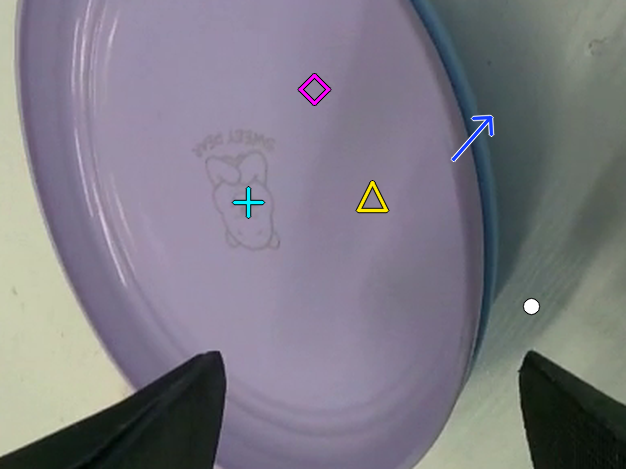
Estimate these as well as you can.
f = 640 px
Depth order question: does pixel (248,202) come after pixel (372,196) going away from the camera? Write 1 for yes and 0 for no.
1
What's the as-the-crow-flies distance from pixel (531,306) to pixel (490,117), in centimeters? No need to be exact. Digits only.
5
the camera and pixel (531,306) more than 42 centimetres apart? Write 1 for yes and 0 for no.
0
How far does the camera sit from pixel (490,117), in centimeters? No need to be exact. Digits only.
16
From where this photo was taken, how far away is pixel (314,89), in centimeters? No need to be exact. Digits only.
19
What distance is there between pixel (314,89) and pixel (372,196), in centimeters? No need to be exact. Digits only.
4
